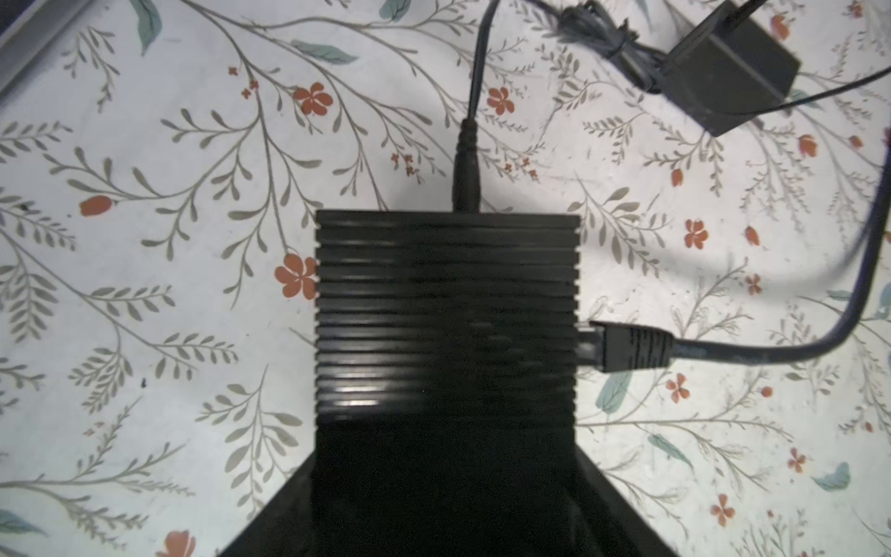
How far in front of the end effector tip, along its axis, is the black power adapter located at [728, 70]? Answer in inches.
4.6 in.

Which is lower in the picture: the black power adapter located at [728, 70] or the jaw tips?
The jaw tips.

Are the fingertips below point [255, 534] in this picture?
No.

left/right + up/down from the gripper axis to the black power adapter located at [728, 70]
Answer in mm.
140 mm right; 104 mm up.

